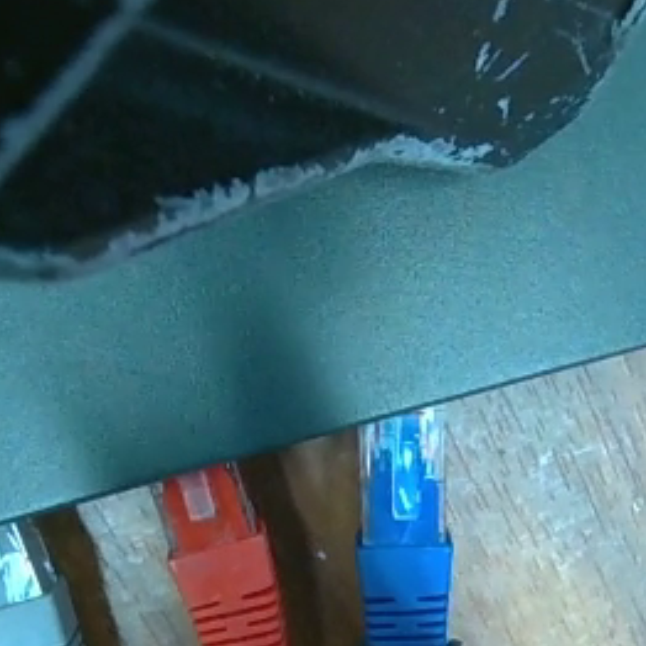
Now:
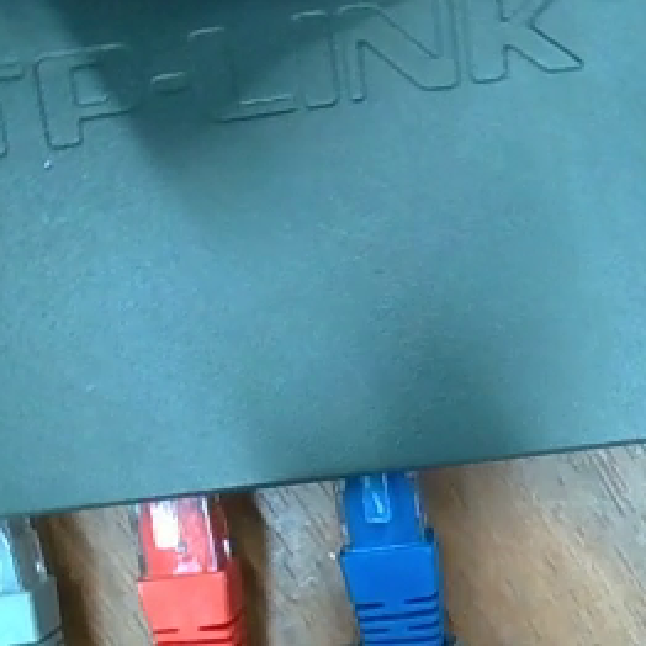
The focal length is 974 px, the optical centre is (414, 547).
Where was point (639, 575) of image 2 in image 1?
[613, 590]
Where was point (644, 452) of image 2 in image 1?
[631, 476]
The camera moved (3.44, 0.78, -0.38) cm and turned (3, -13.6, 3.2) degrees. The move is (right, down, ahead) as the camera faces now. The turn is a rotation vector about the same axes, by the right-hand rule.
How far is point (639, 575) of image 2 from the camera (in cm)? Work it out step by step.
Match in image 1: (613, 590)
Lens distortion: small
With the camera's turn undone = (613, 590) rotated by (-3, 13.6, -3.2) degrees = (876, 628)
Parallax in x = 876 - 639 = 237 px
Pixels from centre = 876 - 414 = 462 px
Depth = (focal length · move right - pixels from centre · move ahead) / parallax = (974 · 3.44 - 462 · (-0.38)) / 237 = (3350.56 - (-175.56)) / 237 = 3526.12 / 237 = 14.9 cm
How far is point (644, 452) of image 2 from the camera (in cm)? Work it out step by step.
Match in image 1: (631, 476)
Lens distortion: small
With the camera's turn undone = (631, 476) rotated by (-3, 13.6, -3.2) degrees = (888, 504)
Parallax in x = 888 - 644 = 244 px
Pixels from centre = 888 - 414 = 474 px
Depth = (focal length · move right - pixels from centre · move ahead) / parallax = (974 · 3.44 - 474 · (-0.38)) / 244 = (3350.56 - (-180.12)) / 244 = 3530.68 / 244 = 14.5 cm
